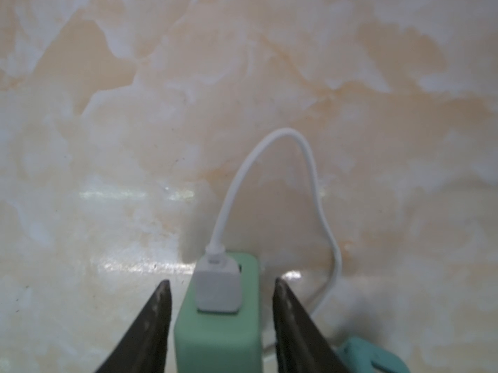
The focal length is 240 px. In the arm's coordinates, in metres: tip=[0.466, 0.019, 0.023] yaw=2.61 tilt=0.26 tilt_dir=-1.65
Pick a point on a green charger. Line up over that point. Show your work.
Green charger: pixel (217, 340)
Spot straight below the gripper: (223, 297)
Offset right in the picture ≈ 0.002 m
Offset up in the picture ≈ 0.010 m, ignoring height (the point only appears below the landing spot because of the viewpoint)
Picture right, in the arm's axes = (cos(yaw), sin(yaw)) = (cos(2.61), sin(2.61)) = (-0.862, 0.507)
Picture up, in the arm's axes = (-sin(yaw), cos(yaw)) = (-0.507, -0.862)
Move = offset right × picture right + offset up × picture up = 0.002 × (-0.862, 0.507) + 0.010 × (-0.507, -0.862) = (-0.007, -0.008) m
Target = tip + move = (0.466, 0.019) + (-0.007, -0.008) = (0.459, 0.011) m
Length of the move = √((-0.007)² + (-0.008)²) = 0.011 m
Lined up to begin with (within 0.02 m)? 0.011 < 0.02, so yes
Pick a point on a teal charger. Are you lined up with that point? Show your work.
Teal charger: pixel (374, 363)
Spot straight below the gripper: (223, 297)
Offset right in the picture ≈ 0.059 m
Offset up in the picture ≈ -0.017 m
Picture right, in the arm's axes = (cos(yaw), sin(yaw)) = (cos(2.61), sin(2.61)) = (-0.862, 0.507)
Picture up, in the arm's axes = (-sin(yaw), cos(yaw)) = (-0.507, -0.862)
Move = offset right × picture right + offset up × picture up = 0.059 × (-0.862, 0.507) + (-0.017) × (-0.507, -0.862) = (-0.042, 0.045) m
Target = tip + move = (0.466, 0.019) + (-0.042, 0.045) = (0.424, 0.064) m
Length of the move = √((-0.042)² + 0.045²) = 0.062 m
Lined up (within 0.02 m)? 0.062 ≥ 0.02, so no
